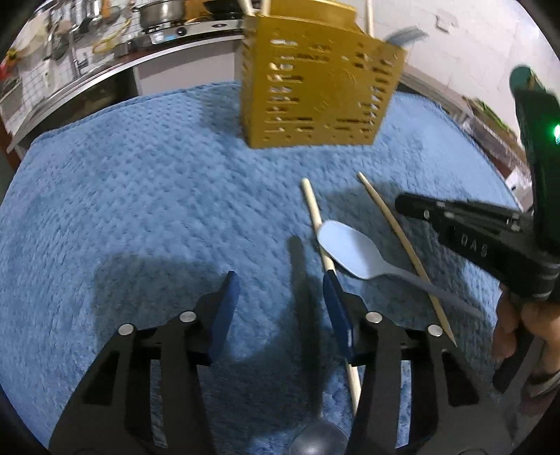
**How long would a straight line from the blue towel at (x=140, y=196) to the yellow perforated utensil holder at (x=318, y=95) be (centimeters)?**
approx. 17.9 cm

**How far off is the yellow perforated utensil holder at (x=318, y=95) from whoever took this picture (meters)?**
approx. 0.168 m

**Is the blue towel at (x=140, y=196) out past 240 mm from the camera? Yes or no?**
no

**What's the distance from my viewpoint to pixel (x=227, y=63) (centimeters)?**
approx. 90.1 cm

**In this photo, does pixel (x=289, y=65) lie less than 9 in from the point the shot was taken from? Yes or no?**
yes

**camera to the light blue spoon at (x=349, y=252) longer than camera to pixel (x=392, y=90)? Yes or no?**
no

